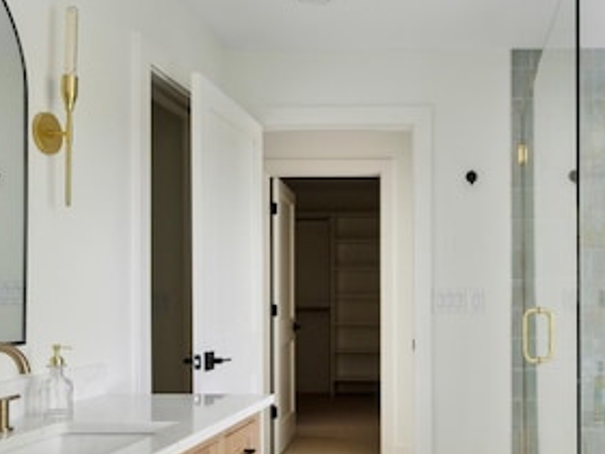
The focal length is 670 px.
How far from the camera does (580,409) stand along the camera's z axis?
1845mm

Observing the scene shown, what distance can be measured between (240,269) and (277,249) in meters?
1.64

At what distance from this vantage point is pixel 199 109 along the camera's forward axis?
289 cm

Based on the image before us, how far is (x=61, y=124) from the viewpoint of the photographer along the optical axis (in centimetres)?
230

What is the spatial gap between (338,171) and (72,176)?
246 centimetres

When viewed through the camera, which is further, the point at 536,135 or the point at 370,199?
the point at 370,199

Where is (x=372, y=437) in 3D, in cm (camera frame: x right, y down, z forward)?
(57, 173, 541)

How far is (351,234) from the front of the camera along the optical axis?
304 inches

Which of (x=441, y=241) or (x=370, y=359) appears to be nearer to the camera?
(x=441, y=241)

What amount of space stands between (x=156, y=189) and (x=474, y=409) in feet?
7.30

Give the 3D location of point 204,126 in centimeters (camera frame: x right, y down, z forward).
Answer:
(-36, -39, 291)

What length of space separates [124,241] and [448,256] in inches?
61.9

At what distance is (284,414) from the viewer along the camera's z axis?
5088 millimetres

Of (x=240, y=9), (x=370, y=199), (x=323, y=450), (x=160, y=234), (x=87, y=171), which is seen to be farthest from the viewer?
(x=370, y=199)

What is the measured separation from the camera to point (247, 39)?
143 inches

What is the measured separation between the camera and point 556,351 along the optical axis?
234 cm

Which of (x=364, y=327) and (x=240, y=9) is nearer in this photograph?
(x=240, y=9)

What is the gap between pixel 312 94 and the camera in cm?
369

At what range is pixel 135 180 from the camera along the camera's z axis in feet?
9.00

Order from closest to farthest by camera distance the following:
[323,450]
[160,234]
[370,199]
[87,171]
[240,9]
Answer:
[87,171], [240,9], [160,234], [323,450], [370,199]

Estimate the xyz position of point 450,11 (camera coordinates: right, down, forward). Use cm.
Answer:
(68, -97, 310)

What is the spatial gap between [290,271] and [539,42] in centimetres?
278

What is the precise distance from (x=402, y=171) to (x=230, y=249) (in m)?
1.83
